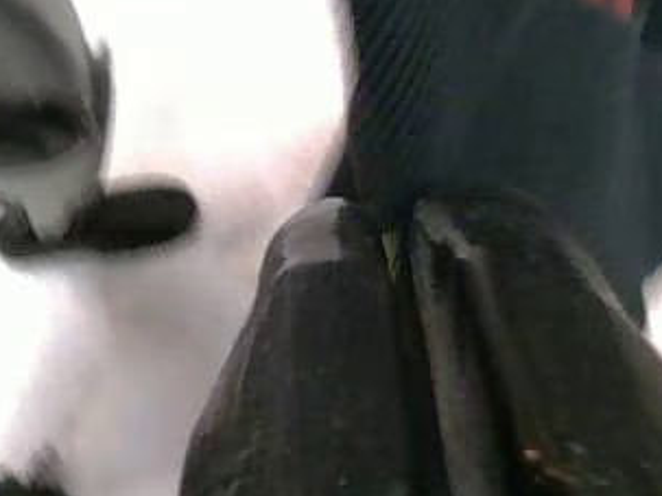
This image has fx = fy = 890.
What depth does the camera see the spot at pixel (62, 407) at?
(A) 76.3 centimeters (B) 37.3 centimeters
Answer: (A) 76.3 centimeters
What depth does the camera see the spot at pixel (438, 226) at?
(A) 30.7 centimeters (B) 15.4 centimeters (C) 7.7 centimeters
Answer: (C) 7.7 centimeters
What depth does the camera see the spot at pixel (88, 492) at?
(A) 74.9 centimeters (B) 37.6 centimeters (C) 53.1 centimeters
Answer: (A) 74.9 centimeters
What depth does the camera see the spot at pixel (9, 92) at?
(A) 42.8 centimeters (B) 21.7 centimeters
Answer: (A) 42.8 centimeters
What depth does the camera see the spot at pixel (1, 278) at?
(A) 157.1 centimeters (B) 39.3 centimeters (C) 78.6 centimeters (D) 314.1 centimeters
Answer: (C) 78.6 centimeters
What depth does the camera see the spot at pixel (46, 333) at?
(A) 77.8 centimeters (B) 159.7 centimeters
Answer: (A) 77.8 centimeters
